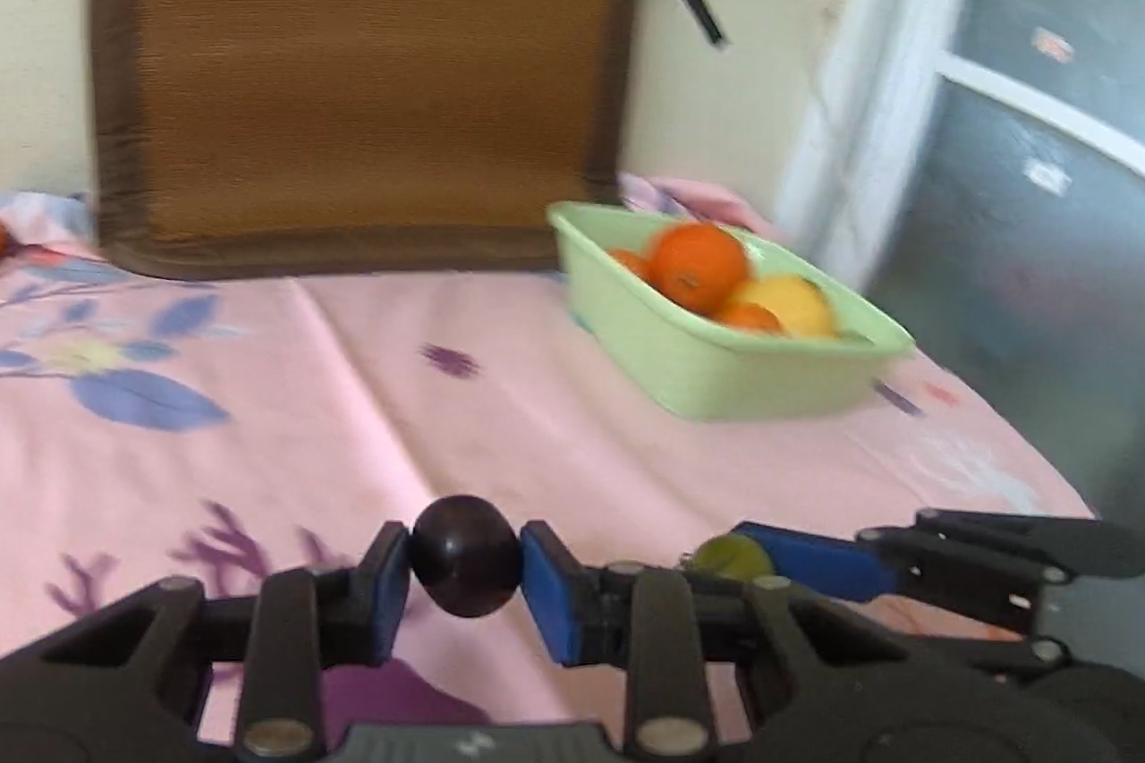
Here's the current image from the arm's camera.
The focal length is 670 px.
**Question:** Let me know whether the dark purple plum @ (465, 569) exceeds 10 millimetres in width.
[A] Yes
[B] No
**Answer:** [A] Yes

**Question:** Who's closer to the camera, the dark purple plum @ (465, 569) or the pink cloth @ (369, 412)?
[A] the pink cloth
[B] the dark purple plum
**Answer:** [B] the dark purple plum

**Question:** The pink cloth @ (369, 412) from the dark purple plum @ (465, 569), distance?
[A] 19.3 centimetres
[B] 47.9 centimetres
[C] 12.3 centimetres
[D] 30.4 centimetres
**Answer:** [C] 12.3 centimetres

